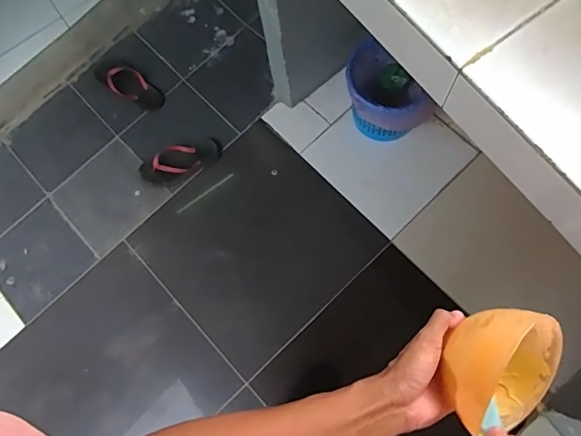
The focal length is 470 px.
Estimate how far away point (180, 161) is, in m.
1.53
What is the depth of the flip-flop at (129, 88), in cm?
163.8
